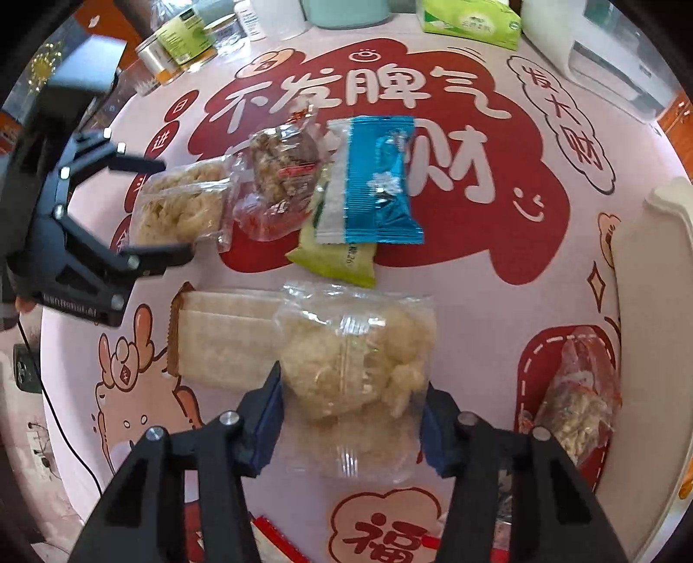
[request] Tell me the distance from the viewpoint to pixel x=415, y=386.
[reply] 9.4 cm
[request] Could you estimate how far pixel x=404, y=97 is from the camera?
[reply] 16.8 cm
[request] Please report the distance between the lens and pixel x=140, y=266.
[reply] 11.4 cm
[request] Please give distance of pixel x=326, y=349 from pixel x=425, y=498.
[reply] 10.9 cm
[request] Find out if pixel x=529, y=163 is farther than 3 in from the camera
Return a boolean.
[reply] True
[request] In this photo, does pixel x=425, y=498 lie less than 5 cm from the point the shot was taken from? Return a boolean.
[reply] False
